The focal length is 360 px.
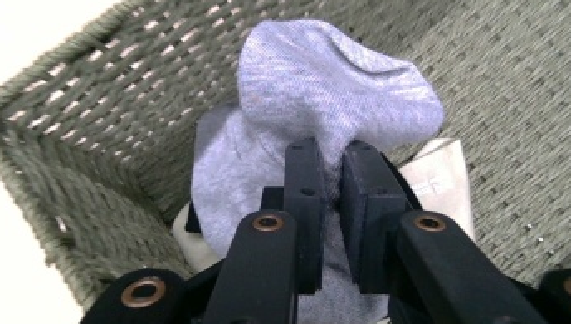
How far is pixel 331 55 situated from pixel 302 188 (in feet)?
0.232

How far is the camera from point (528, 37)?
241 millimetres

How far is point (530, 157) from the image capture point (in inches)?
8.79

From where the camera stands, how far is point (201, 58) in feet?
0.651

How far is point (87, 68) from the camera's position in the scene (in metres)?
0.158

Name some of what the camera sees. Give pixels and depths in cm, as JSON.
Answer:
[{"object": "grey sock", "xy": [317, 95], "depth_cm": 11.7}, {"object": "basket", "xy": [58, 162], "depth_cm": 16.8}]

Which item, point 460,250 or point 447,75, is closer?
point 460,250

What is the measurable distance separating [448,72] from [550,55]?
7.0 cm

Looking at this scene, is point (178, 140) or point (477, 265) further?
point (178, 140)

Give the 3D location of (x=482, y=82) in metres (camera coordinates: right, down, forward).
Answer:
(0.133, -0.054, 0.238)

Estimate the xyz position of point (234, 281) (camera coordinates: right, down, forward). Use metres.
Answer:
(-0.008, 0.020, 0.060)

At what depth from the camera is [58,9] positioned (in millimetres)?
296

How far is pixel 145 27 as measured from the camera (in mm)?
159

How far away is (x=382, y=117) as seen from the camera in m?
0.127

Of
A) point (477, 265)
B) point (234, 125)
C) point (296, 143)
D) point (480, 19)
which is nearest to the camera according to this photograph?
point (477, 265)

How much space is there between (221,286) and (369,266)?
0.137ft

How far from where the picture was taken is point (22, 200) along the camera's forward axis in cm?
13.3

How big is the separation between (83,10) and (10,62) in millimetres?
69
